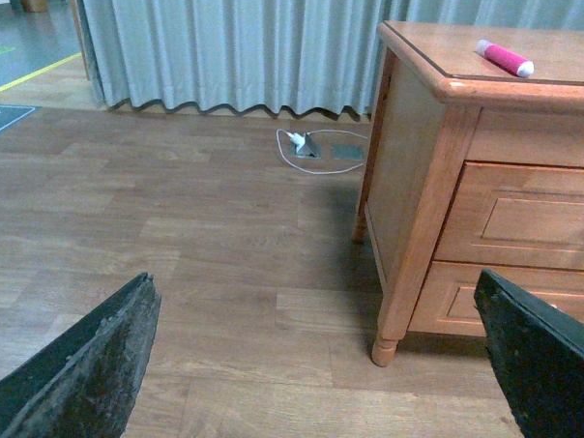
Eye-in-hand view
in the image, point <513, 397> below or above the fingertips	below
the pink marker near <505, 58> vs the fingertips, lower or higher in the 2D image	higher
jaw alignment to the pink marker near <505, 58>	24.6 cm to the right, 0.5 cm up
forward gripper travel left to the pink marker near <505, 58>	37.0 cm
